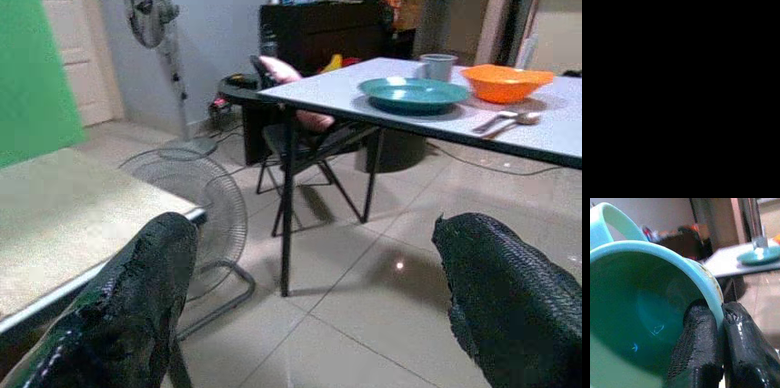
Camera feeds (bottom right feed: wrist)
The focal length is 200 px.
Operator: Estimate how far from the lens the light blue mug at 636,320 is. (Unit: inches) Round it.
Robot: Maybe 6 inches.
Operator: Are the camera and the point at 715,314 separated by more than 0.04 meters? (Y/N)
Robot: Y.
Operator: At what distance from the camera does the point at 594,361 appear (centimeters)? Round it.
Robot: Depth: 10 centimeters.
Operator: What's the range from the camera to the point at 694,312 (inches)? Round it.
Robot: Estimated at 3 inches.
